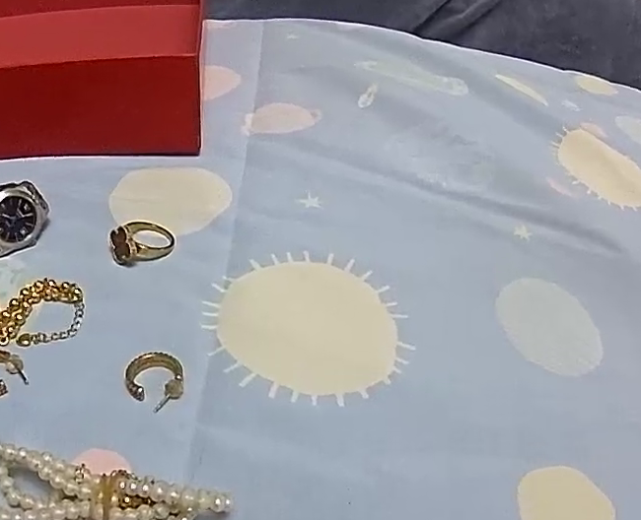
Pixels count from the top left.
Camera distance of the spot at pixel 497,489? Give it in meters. Somewhere near 0.164 meters.
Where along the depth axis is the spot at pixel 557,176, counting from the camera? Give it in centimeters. I'd estimate 30.5 centimeters.
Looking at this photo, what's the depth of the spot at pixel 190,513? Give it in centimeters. The spot at pixel 190,513 sits about 14.1 centimeters away.
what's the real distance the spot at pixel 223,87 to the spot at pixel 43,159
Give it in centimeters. Roughly 11.4 centimeters.
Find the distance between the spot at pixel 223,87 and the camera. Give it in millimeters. Looks like 333 millimeters.
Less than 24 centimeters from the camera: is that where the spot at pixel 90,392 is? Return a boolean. true
